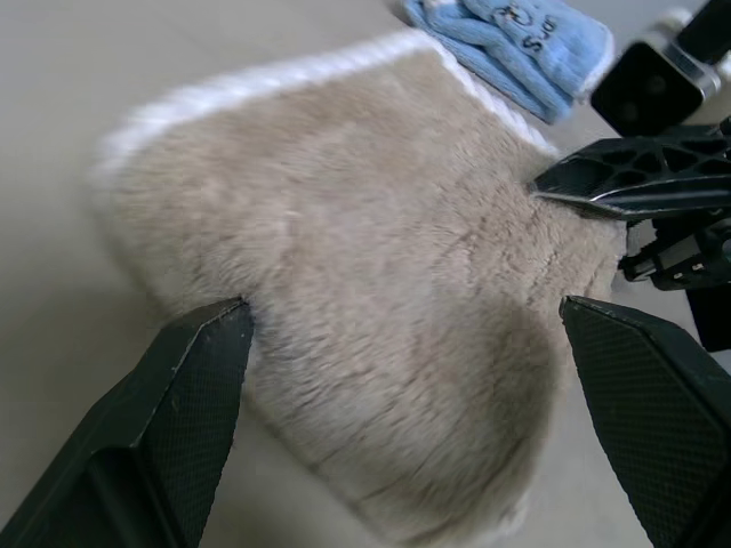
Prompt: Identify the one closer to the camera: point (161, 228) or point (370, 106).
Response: point (161, 228)

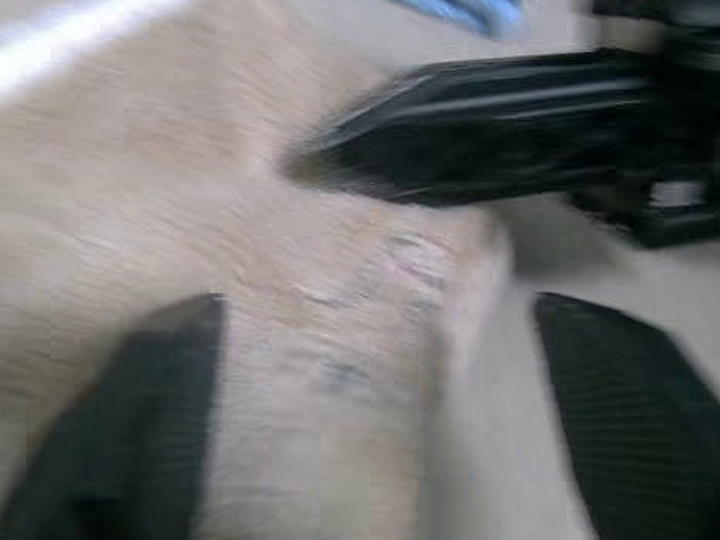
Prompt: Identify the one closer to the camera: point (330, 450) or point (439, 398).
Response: point (330, 450)

